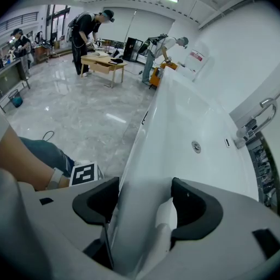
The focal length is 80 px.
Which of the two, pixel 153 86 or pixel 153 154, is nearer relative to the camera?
pixel 153 154

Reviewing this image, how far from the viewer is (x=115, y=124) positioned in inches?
40.22

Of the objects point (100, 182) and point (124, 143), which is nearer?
point (100, 182)

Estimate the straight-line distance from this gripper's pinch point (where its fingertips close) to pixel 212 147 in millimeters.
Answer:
412

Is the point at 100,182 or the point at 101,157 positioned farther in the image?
the point at 101,157

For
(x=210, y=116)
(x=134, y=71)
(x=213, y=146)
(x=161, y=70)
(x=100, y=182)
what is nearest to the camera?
(x=100, y=182)

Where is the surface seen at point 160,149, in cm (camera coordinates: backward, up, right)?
(-9.7, -1.2, 2.5)

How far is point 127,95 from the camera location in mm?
1369

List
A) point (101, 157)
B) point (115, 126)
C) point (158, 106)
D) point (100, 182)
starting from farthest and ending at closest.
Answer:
point (115, 126) > point (101, 157) > point (158, 106) > point (100, 182)

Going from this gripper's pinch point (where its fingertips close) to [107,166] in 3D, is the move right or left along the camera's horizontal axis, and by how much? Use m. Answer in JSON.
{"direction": "left", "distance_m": 0.315}

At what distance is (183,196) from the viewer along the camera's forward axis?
6.4cm

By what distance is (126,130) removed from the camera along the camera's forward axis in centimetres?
101.6

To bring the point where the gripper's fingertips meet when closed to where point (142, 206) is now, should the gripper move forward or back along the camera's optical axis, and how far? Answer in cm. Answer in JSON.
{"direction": "back", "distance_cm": 4.2}

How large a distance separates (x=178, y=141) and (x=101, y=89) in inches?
62.09

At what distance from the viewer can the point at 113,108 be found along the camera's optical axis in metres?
1.136

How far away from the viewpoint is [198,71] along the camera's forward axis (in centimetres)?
86.3

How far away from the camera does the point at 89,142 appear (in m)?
0.826

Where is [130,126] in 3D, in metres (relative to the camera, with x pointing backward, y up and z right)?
(-1.067, 0.175, -0.125)

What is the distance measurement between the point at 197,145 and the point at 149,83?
6.702ft

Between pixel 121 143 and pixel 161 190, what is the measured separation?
879 millimetres

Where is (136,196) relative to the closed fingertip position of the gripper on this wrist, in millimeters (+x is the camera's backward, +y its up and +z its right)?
(38, 0, 0)

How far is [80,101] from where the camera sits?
41.13 inches

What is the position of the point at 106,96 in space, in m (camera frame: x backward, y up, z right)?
(-1.234, 0.722, -0.554)

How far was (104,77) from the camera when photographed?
1.521 metres

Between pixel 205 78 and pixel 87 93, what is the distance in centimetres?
175.0

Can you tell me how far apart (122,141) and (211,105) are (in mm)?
886

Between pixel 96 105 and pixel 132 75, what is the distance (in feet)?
5.027
